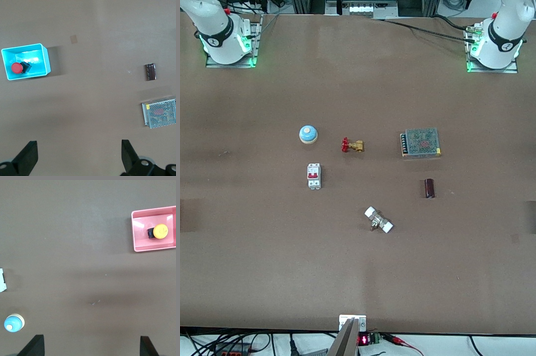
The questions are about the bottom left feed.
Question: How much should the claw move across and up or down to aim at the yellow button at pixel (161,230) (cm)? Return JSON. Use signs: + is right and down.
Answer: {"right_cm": 16.6, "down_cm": -16.0}

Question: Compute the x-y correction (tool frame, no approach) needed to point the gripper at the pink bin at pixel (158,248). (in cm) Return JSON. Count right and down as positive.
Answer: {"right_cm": 16.6, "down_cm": -11.5}

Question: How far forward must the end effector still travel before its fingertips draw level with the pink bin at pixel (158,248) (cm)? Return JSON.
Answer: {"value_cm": 30.7}

